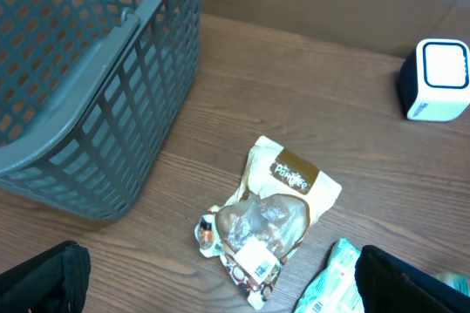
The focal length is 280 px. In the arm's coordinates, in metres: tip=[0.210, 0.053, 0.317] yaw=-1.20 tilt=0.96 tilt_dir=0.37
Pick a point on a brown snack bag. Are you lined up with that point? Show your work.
Brown snack bag: pixel (250, 231)
Going straight down, the gripper lands at: (216, 300)
Error right in the picture: about 0.046 m
Error up in the picture: about 0.084 m
Picture right, in the arm's axes = (cos(yaw), sin(yaw)) = (cos(-1.20), sin(-1.20)) = (0.362, -0.932)
Picture up, in the arm's axes = (-sin(yaw), cos(yaw)) = (0.932, 0.362)
Move = error right * picture right + error up * picture up = 0.046 * (0.362, -0.932) + 0.084 * (0.932, 0.362) = (0.095, -0.012) m
Target = tip + move = (0.210, 0.053) + (0.095, -0.012) = (0.305, 0.041) m
Length of the move = sqrt(0.095^2 + (-0.012)^2) = 0.096 m
Lined up (within 0.02 m)? 0.096 >= 0.02, so no
